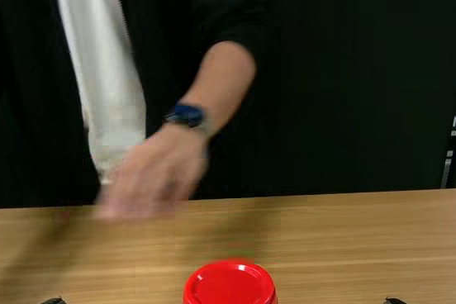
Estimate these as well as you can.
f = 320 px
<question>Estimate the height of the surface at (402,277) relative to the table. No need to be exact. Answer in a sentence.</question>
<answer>Its height is 0 inches.</answer>
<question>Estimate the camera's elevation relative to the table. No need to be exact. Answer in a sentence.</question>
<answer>The camera is at 10 inches.</answer>
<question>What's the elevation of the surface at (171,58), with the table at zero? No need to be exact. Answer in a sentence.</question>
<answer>It's 10 inches up.</answer>
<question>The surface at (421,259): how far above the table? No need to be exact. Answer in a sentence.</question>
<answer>Its height is 0 inches.</answer>
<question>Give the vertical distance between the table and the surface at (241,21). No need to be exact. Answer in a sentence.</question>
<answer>It's 12 inches up.</answer>
